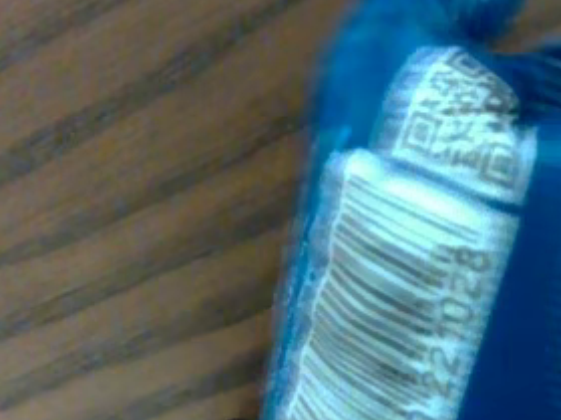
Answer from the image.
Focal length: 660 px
camera range to point x=497, y=396 (cm) = 5.3
nearer of point x=23, y=326 and point x=489, y=214 = point x=489, y=214
point x=103, y=119 → point x=226, y=57 length (cm) = 1.8
depth at point x=206, y=252 (cm) = 9.4
sensor-to-point x=226, y=57 distance (cm) = 8.8
depth to point x=1, y=238 (cm) = 10.0
